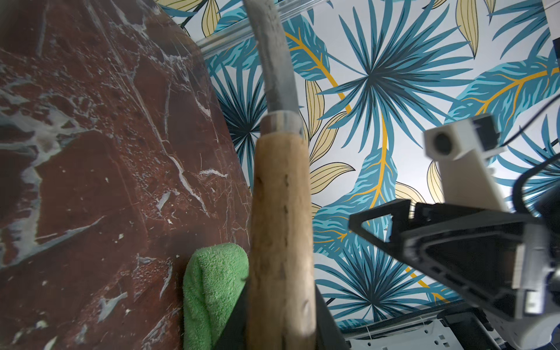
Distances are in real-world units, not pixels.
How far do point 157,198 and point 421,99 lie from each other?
28.27 inches

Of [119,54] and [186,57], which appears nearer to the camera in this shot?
[119,54]

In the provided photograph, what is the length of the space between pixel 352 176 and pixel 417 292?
448mm

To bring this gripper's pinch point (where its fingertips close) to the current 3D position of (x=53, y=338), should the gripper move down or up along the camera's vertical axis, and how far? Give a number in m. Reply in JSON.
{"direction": "down", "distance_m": 0.044}

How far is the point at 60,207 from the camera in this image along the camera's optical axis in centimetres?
14.4

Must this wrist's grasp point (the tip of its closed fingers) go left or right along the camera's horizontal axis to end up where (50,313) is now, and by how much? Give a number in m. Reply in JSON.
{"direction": "left", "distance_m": 0.144}

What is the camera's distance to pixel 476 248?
156 mm

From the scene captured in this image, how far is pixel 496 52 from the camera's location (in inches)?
21.94

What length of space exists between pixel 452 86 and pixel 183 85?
28.92 inches

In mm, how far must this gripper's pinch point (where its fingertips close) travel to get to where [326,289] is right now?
717

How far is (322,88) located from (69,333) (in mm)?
659

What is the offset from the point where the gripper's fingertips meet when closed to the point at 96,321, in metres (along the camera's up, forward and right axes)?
(-0.051, 0.049, -0.135)

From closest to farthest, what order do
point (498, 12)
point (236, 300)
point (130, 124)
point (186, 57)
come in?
point (236, 300) → point (130, 124) → point (186, 57) → point (498, 12)

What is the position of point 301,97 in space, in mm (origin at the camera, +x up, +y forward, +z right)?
(229, 624, 69)

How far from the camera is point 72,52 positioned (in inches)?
7.44

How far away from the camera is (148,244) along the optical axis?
0.206 meters

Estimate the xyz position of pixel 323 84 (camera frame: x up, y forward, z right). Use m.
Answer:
(0.264, 0.614, 0.139)

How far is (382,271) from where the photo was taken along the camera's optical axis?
2.216ft

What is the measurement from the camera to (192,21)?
0.519 m

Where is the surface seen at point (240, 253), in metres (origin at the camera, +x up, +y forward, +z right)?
(-0.102, 0.269, -0.053)

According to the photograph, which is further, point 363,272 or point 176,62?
point 363,272

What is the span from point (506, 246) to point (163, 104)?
0.418 m

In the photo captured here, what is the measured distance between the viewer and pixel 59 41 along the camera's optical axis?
181mm

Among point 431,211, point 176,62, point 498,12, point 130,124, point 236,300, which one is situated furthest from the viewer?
point 498,12

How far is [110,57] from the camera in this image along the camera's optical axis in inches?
9.19

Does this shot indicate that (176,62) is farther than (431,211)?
Yes

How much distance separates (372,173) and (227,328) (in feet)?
2.141
